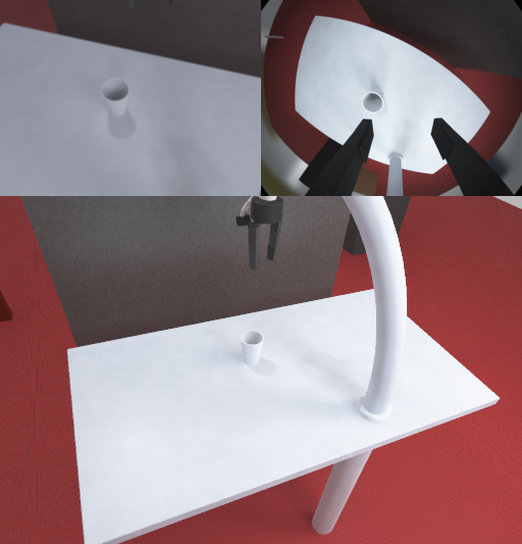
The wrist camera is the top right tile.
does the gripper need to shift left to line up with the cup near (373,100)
Yes.
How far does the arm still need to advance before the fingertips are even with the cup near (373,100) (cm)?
Still 25.7 cm.
